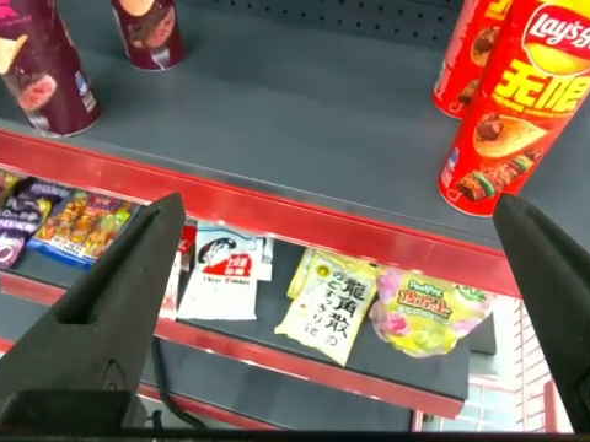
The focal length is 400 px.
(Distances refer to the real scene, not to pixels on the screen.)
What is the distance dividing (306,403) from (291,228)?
0.81 meters

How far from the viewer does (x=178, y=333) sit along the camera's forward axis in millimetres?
734

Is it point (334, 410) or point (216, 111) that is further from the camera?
point (334, 410)

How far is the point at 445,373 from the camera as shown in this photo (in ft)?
2.22

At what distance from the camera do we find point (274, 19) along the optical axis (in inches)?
21.74

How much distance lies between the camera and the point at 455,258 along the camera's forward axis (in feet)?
1.09

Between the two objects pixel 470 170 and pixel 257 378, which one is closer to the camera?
pixel 470 170

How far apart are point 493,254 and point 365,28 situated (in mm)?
355

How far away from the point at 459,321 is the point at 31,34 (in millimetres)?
608

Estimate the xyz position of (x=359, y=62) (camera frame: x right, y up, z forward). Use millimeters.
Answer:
(80, 197, 494)

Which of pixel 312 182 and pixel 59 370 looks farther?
pixel 312 182

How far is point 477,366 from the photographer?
3.944 ft

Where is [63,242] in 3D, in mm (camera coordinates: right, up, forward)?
(-442, -41, 776)

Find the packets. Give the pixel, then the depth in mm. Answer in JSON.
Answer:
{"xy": [337, 301], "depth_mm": 721}

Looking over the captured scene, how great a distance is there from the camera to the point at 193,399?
3.378 ft

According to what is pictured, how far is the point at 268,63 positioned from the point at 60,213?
22.67 inches

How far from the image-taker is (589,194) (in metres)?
0.36

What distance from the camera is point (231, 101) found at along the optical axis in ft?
1.42
